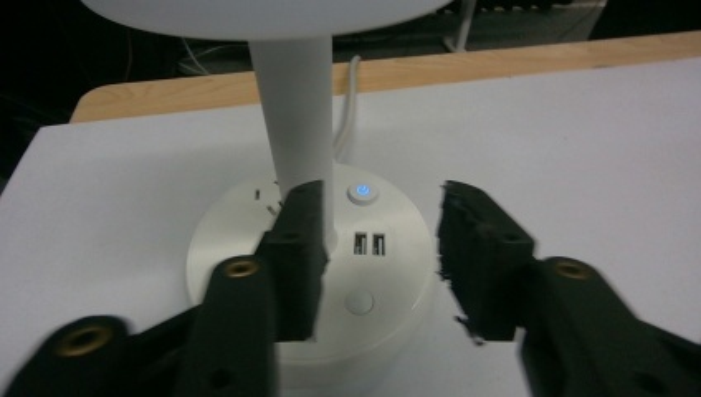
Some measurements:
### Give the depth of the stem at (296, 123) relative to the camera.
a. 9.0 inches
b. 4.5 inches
b

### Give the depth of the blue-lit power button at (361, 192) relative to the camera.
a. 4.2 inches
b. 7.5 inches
b

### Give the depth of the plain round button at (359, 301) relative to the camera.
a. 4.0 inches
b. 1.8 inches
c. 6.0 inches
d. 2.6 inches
c

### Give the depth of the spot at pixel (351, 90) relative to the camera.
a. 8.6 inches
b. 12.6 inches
b

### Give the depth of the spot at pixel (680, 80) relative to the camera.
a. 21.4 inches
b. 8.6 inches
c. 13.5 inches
c

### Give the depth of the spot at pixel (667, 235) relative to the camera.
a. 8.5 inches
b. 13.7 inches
a

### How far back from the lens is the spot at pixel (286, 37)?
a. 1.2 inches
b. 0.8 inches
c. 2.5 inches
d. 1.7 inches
c

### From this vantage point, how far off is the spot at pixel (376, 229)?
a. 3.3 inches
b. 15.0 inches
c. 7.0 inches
c

